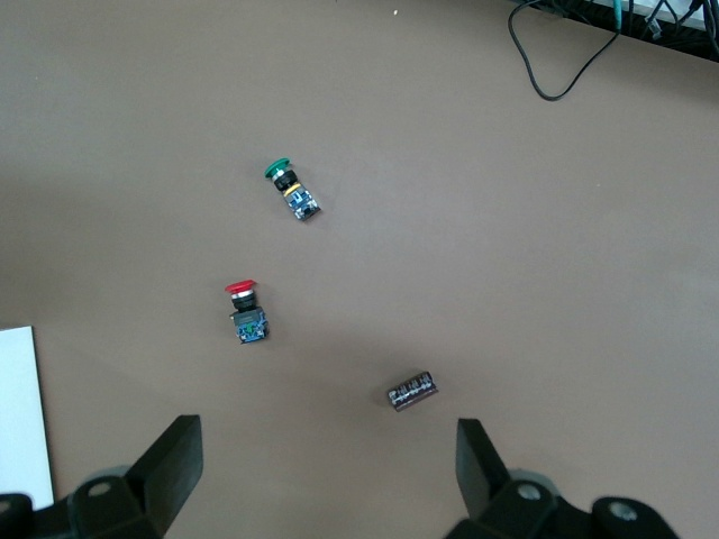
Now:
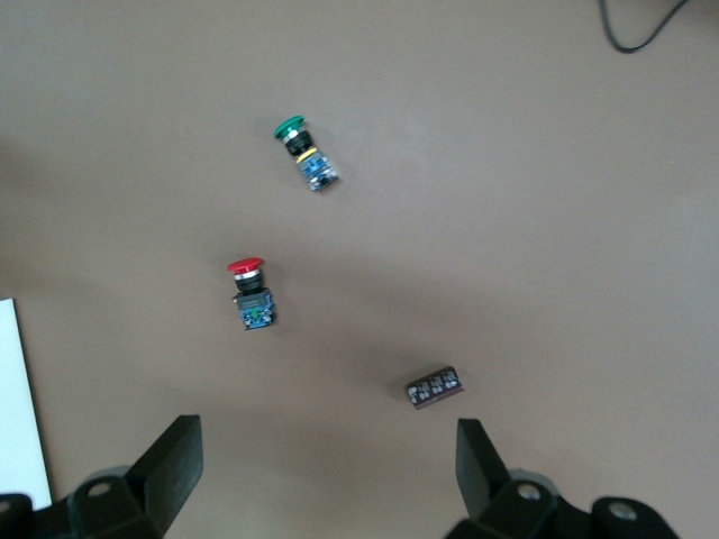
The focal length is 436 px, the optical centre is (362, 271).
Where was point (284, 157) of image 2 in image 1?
[274, 193]
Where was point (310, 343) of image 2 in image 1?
[299, 355]
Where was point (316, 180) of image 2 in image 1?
[300, 210]
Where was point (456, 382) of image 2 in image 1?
[431, 384]
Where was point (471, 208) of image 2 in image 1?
[434, 230]
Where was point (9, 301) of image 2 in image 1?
[28, 328]
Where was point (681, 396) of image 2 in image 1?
[633, 389]
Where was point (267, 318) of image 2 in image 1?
[261, 332]
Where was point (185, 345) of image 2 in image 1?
[187, 362]
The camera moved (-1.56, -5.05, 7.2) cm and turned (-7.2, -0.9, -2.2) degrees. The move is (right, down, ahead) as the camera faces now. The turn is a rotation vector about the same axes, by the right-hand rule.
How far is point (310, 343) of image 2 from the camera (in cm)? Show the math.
Match in image 1: (299, 355)
Lens distortion: small
Without the rotation = (299, 355) rotated by (7.2, 0.9, 2.2) degrees = (305, 297)
Disparity in y = 297 − 343 = -46 px
Pixels from centre = 297 − 271 = 26 px
Depth = (focal length × move down − pixels from centre × move ahead) ÷ disparity = (436 × (-5.05) − 26 × 7.2) ÷ (-46) = (-2201.8 − 187.2) ÷ (-46) = -2389 ÷ (-46) = 51.9 cm
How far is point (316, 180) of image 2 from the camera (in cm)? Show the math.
Match in image 1: (300, 210)
Lens distortion: small
Without the rotation = (300, 210) rotated by (7.2, 0.9, 2.2) degrees = (309, 151)
Disparity in y = 151 − 180 = -29 px
Pixels from centre = 151 − 271 = -120 px
Depth = (focal length × move down − pixels from centre × move ahead) ÷ disparity = (436 × (-5.05) − (-120) × 7.2) ÷ (-29) = (-2201.8 − (-864)) ÷ (-29) = -1337.8 ÷ (-29) = 46.1 cm
